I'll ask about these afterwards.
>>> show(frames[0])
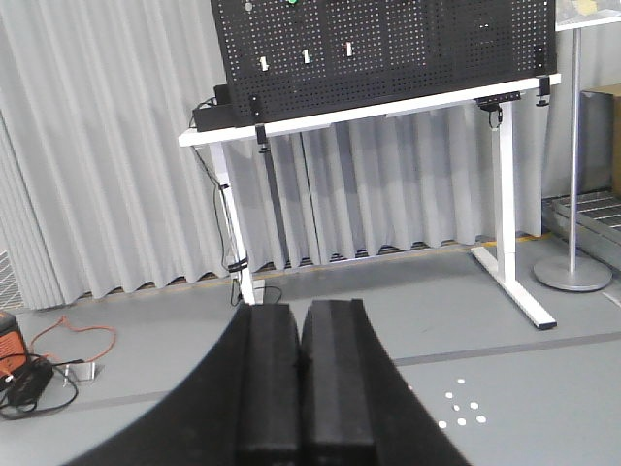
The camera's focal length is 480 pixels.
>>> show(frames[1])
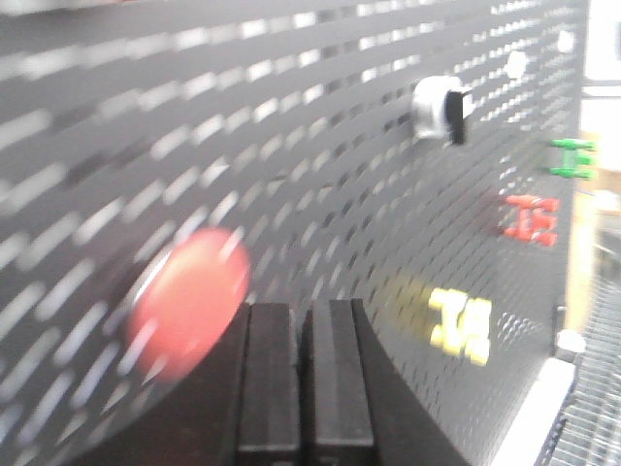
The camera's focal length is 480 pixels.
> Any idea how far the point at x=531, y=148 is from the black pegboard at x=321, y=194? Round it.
roughly 0.4 m
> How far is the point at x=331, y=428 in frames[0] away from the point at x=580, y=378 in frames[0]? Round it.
Best guess: 1.6 m.
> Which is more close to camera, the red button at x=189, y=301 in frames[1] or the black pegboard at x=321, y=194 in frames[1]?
The red button is the nearer one.
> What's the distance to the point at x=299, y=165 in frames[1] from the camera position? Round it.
Approximately 0.2 m.
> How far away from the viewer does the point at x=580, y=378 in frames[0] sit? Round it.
Somewhere near 1.4 m.
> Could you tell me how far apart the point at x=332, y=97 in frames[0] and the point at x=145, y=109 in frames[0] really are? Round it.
Estimated: 1.0 m.
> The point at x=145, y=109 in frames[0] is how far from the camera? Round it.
Depth: 2.1 m.
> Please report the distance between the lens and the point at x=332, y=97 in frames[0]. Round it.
Depth: 1.5 m.
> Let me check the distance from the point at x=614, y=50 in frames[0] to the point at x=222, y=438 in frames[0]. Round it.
approx 2.7 m
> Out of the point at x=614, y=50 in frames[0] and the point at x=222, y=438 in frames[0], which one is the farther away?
The farther one is the point at x=614, y=50 in frames[0].
